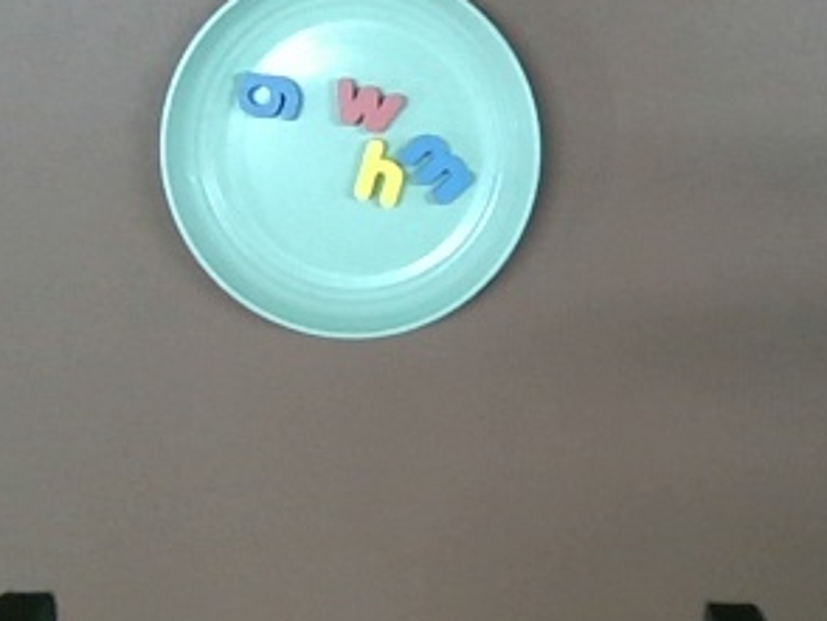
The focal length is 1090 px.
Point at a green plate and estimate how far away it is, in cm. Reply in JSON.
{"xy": [277, 276], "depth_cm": 59.9}
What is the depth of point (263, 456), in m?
0.628
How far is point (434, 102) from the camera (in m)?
0.590
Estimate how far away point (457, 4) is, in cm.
56.1
